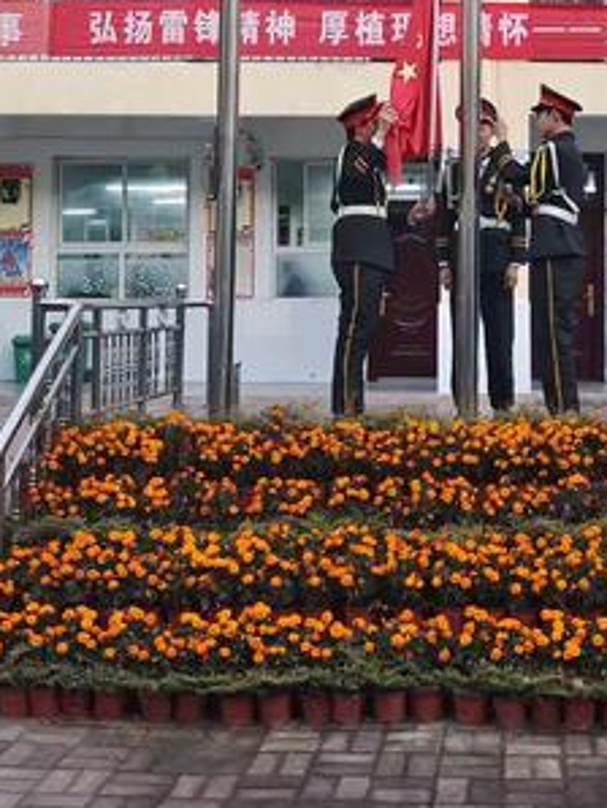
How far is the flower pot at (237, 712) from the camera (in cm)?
443.8
